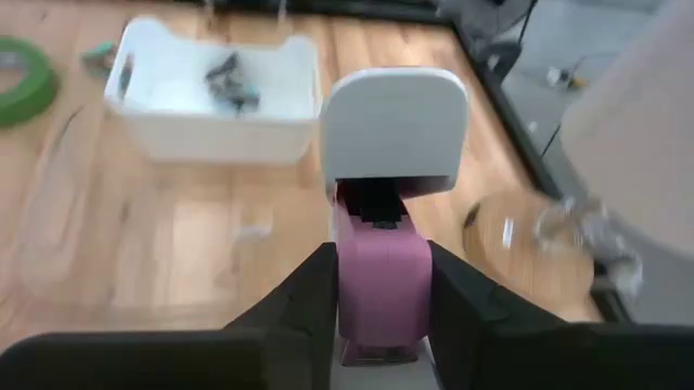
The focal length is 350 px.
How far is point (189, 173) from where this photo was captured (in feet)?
1.23

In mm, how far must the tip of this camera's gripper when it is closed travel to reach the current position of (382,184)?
23

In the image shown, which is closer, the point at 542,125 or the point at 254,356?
the point at 254,356

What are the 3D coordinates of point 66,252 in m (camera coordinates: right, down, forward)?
(-0.245, 0.048, 0.307)

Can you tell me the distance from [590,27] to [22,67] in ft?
12.06

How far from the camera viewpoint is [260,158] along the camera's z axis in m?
0.38

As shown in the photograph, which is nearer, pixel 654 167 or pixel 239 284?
pixel 654 167

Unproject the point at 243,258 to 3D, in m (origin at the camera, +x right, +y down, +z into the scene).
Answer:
(-0.097, 0.058, 0.339)

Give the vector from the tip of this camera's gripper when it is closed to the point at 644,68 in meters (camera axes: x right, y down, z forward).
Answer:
(0.168, -0.095, 0.097)

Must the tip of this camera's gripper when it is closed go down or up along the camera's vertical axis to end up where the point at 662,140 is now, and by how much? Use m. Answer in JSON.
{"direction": "up", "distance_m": 0.052}

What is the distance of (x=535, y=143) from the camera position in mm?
497

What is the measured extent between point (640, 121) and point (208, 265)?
1.132ft

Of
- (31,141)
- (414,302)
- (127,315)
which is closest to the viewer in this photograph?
(414,302)

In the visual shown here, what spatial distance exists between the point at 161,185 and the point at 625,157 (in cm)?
39.3

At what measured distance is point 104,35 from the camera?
458 mm

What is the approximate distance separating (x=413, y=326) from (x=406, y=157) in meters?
0.04

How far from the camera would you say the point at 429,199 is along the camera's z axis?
1.393 ft

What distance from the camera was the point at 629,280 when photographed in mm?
382

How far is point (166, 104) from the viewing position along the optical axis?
0.41 meters

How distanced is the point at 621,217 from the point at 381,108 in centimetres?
23.8

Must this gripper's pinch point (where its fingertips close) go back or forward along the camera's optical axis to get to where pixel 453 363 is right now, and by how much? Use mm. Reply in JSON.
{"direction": "back", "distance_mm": 34}

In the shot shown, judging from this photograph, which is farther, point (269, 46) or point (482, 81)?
point (482, 81)

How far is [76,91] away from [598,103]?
512 millimetres

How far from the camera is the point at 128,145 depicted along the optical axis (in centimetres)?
37.8

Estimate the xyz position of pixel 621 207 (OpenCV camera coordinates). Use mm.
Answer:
(184, 6, 230)

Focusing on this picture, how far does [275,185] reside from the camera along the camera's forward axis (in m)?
0.39

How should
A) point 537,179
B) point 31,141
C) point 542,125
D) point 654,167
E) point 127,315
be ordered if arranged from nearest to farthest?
1. point 654,167
2. point 127,315
3. point 31,141
4. point 537,179
5. point 542,125
